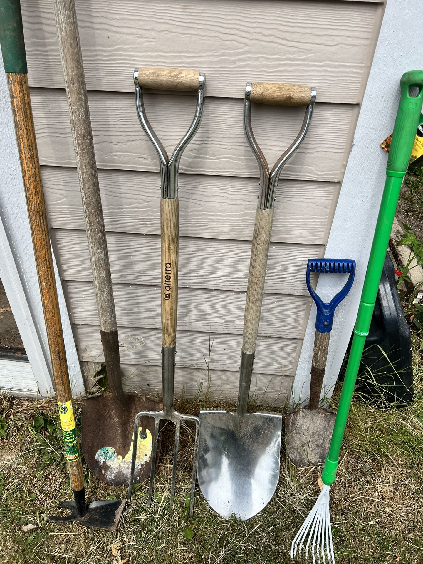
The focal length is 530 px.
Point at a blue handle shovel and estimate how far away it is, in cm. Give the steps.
Position in the image: (315, 417)
Endpoints: (303, 465), (332, 258)
Size in pixels = √((332 - 303)² + (465 - 258)²) = 209 px
Real size ≈ 52.6 cm
Distance = focal length × real size / size in pixels = 530 × 52.6 / 209 = 133.4 cm
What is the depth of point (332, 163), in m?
1.058
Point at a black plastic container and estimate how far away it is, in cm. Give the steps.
Position in the image: (387, 347)
Endpoints: (386, 402), (388, 255)
Size in pixels = √((388 - 386)² + (402 - 255)²) = 147 px
Real size ≈ 39.5 cm
Distance = focal length × real size / size in pixels = 530 × 39.5 / 147 = 142.4 cm
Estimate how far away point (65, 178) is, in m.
1.114
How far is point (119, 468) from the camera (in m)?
1.302
